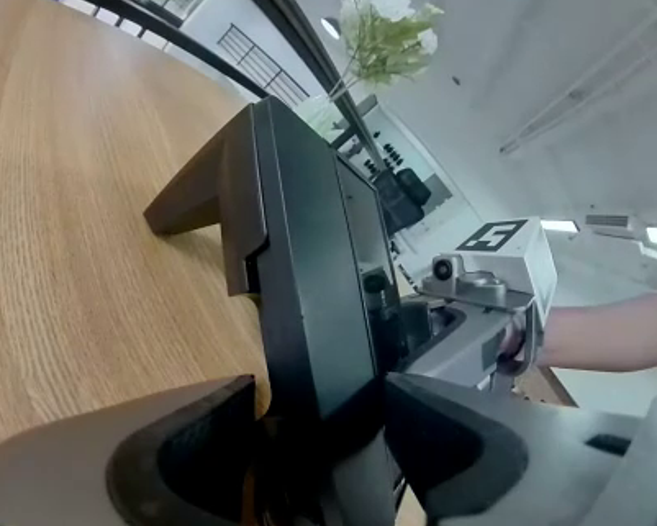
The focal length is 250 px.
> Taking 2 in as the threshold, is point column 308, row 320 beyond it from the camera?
Yes.
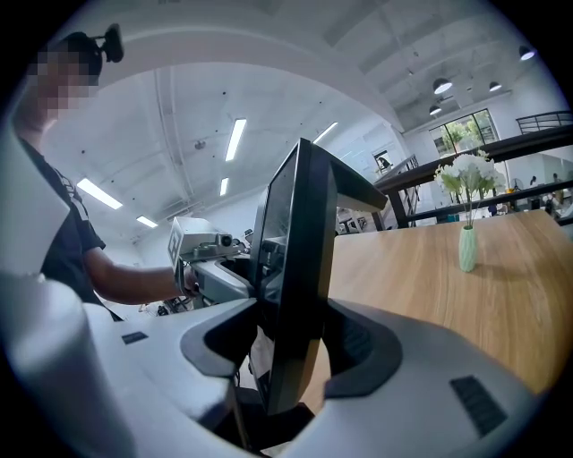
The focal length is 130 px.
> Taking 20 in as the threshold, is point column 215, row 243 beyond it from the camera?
No.
